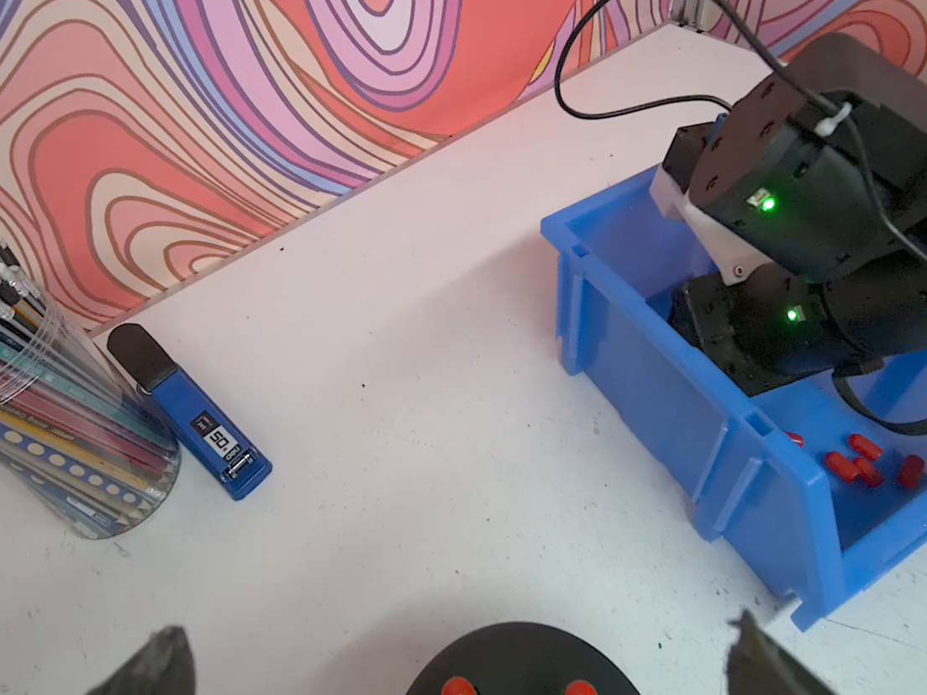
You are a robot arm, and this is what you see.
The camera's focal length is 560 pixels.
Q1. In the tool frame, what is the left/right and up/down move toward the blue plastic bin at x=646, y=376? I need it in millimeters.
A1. Move the gripper 115 millimeters right and 82 millimeters down.

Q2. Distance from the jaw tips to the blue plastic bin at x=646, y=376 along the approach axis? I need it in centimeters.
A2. Approximately 22.7 centimeters.

